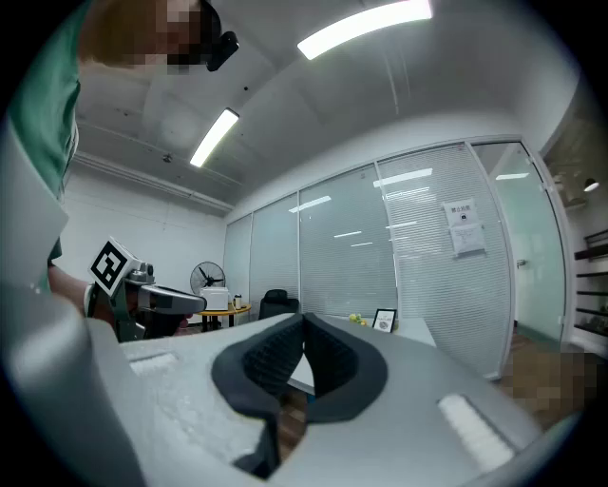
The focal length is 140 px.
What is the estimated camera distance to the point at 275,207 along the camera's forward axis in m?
2.311

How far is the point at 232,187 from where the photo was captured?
3465mm

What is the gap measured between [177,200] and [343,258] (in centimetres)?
365.7

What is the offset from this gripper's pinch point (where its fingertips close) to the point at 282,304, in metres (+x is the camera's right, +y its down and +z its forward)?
(-0.255, 0.703, 1.554)

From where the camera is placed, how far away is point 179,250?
2439 mm

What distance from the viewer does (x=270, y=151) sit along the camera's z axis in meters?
2.688

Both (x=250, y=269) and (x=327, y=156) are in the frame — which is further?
(x=250, y=269)

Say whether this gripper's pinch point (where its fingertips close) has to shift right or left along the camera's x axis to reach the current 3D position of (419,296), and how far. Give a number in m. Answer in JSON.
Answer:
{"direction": "right", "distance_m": 1.017}

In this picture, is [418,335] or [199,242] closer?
[418,335]

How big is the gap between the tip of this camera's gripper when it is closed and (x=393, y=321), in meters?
1.092

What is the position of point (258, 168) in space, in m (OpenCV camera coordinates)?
(-1.009, -1.657, 2.913)

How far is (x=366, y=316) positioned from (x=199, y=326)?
135.15 inches

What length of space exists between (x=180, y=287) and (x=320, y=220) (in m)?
3.009

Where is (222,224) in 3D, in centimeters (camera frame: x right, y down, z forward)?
(-204.7, -45.4, 331.2)

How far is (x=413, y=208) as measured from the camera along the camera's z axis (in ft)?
3.818

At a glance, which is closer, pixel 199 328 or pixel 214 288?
pixel 214 288

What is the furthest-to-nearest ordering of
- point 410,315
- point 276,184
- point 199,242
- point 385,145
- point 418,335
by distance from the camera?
point 199,242 > point 276,184 > point 385,145 > point 410,315 > point 418,335

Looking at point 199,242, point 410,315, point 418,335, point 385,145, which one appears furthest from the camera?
point 199,242

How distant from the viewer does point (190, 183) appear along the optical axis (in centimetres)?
271.4

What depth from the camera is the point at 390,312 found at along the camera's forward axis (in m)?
0.909

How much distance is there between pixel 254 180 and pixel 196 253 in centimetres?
205.7

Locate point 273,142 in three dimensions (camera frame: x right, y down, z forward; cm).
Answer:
(-61.6, -200.7, 247.7)

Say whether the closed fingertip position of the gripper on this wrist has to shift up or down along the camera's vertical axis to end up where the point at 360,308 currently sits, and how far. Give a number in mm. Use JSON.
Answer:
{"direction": "down", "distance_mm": 598}

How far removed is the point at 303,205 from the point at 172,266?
285.5 centimetres

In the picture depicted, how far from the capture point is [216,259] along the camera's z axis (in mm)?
2995

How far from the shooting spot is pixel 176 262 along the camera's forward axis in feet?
7.709

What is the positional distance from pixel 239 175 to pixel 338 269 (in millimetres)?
3327
